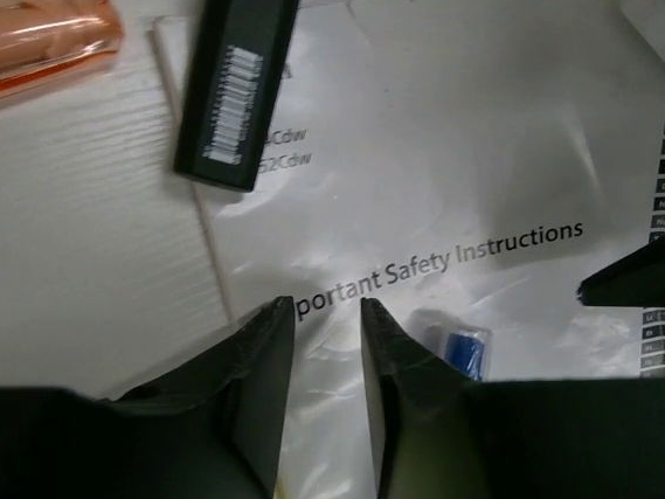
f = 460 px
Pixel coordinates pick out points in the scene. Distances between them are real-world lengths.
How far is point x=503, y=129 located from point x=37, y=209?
~16.5 centimetres
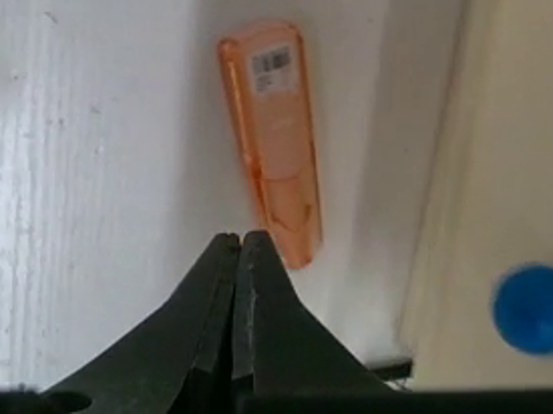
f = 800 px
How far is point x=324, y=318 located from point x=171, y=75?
~11.3 centimetres
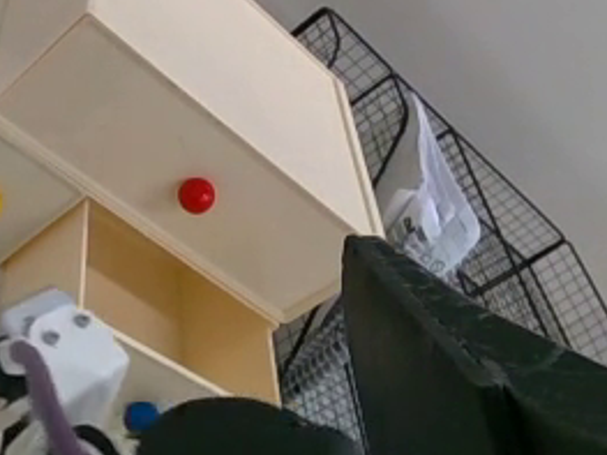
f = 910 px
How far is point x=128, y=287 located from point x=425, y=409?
~45.5 centimetres
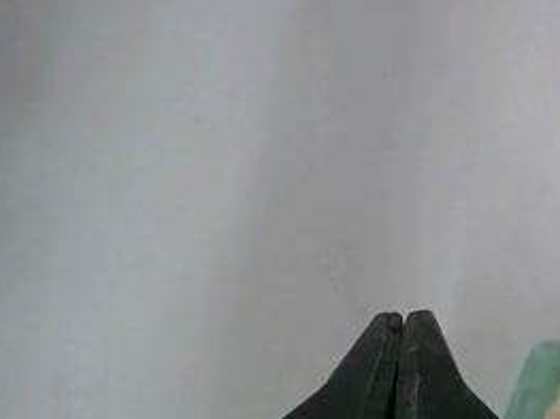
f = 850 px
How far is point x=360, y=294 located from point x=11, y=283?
~15.0 centimetres
